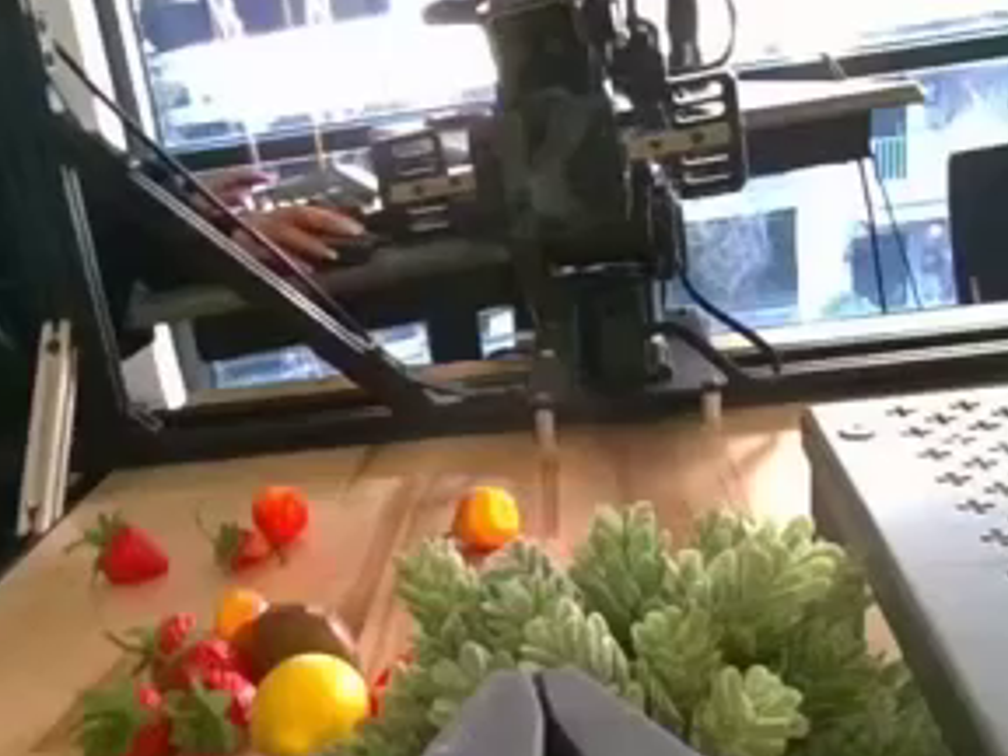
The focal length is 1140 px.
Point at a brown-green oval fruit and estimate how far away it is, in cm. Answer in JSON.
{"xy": [299, 631], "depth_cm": 47.1}
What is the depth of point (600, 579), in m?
0.230
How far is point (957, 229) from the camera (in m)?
3.374
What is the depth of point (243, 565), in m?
0.608
